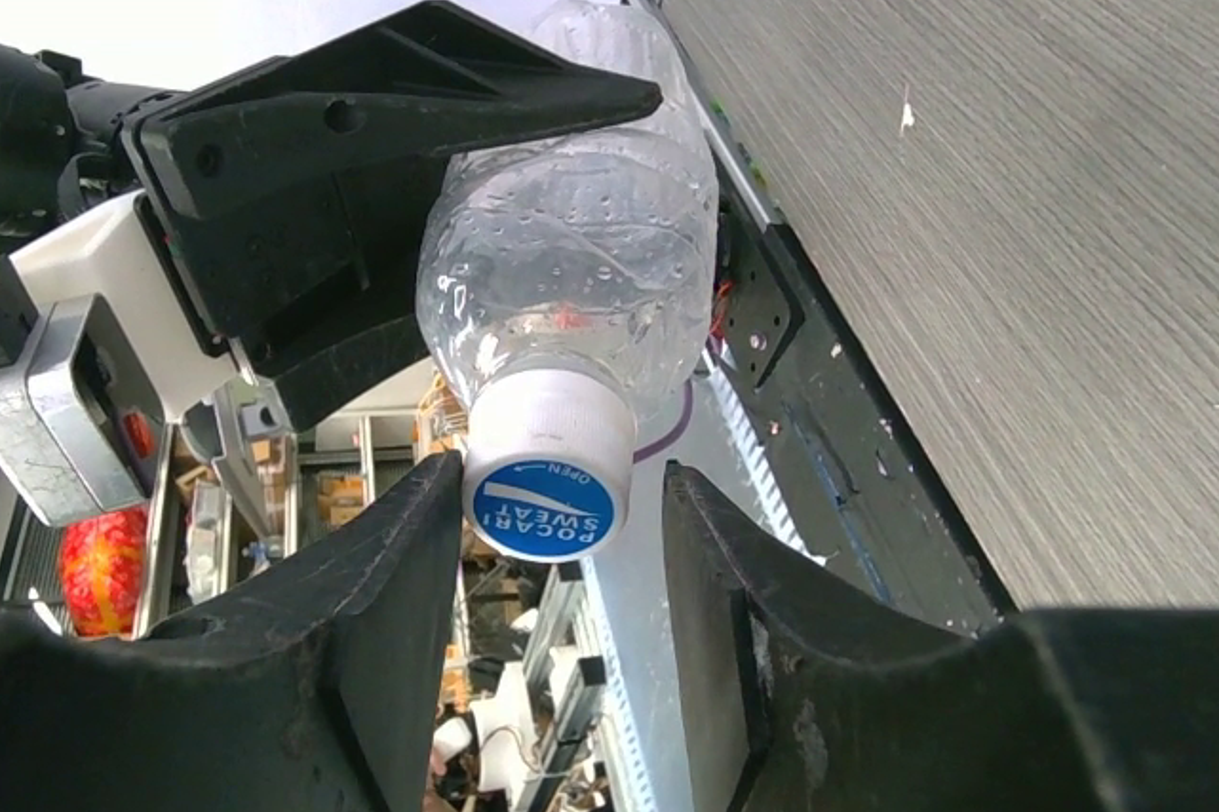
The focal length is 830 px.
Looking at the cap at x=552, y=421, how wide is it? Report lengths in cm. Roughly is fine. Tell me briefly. Close to 3 centimetres.
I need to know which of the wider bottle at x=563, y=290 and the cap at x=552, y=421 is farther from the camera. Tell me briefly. My answer is the wider bottle.
